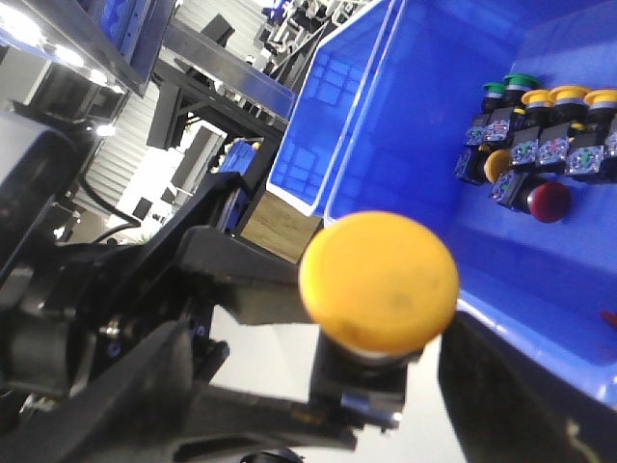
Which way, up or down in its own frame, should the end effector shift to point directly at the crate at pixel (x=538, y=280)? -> Down
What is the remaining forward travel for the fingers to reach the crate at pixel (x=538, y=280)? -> Approximately 29.1 centimeters
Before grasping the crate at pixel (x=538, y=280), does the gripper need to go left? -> No
